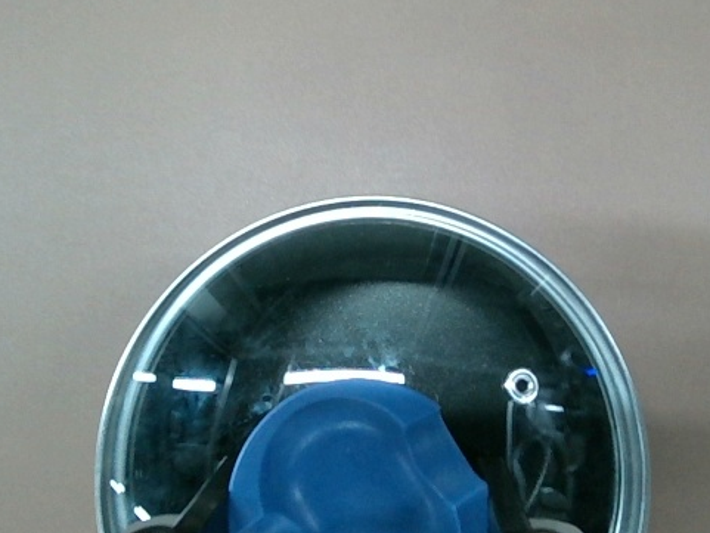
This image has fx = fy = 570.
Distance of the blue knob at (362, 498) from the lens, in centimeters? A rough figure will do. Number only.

13

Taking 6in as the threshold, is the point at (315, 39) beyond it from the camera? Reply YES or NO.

YES.

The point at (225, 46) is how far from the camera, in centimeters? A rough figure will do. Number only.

29

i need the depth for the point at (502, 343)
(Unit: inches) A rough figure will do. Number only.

8

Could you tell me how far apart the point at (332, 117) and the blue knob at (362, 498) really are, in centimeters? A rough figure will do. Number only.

19

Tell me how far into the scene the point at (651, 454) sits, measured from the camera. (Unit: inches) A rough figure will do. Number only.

10

